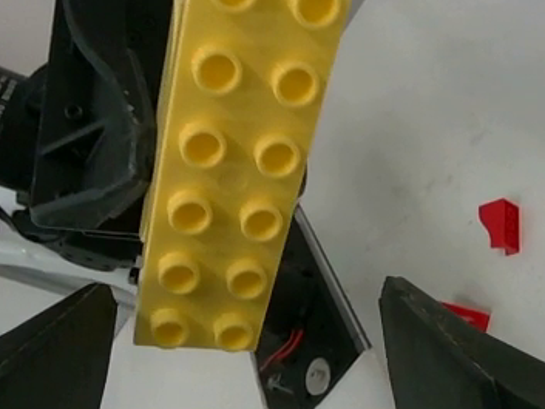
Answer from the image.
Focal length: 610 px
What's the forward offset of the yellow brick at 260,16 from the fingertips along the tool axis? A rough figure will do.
approx. 1 in
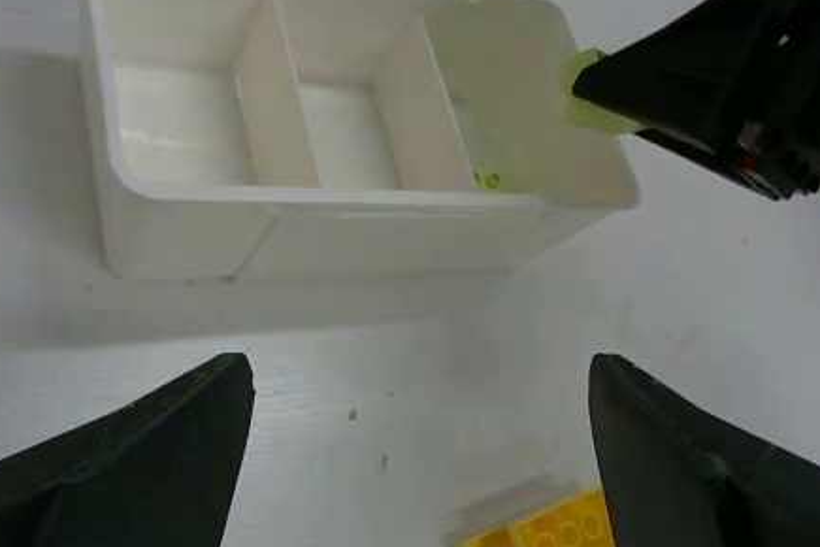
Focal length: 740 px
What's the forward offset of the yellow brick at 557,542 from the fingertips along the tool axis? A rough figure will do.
approx. 2 in
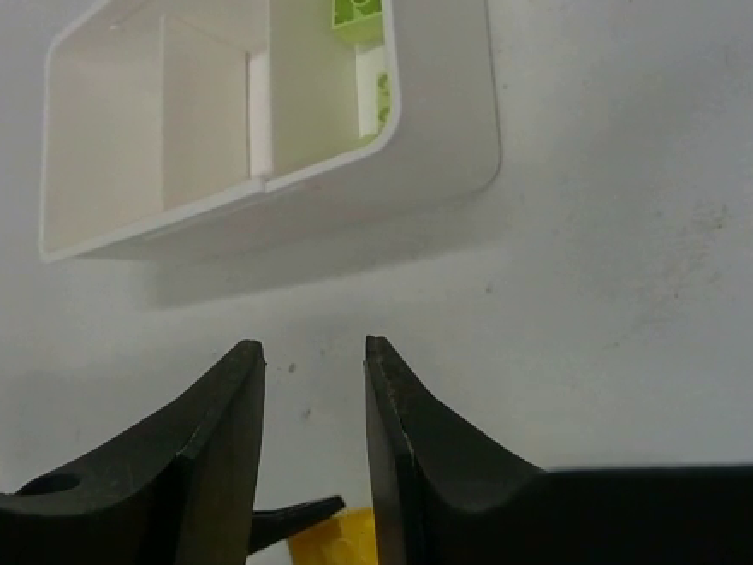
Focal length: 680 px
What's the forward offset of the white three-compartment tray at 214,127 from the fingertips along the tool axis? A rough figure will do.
approx. 9 in
